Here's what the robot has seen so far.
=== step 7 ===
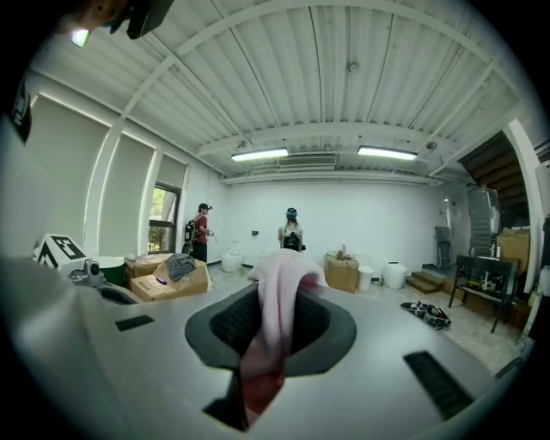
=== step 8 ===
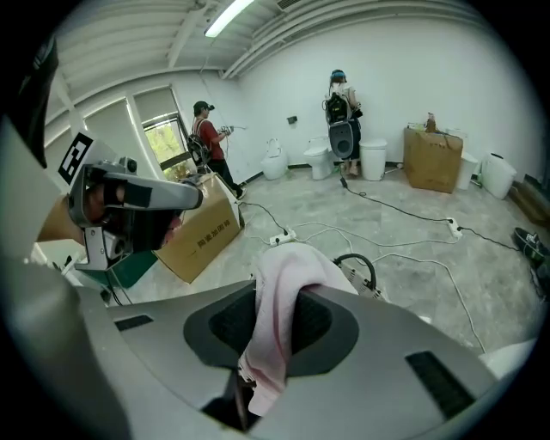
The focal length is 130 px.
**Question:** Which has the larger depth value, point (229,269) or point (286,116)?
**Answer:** point (286,116)

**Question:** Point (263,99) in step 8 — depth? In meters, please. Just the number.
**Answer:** 2.21

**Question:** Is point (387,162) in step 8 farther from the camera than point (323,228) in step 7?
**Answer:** no

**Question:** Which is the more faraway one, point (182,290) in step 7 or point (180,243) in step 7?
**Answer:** point (180,243) in step 7

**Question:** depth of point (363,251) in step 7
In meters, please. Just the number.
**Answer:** 2.73

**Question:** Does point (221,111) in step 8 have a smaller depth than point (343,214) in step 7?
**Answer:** yes

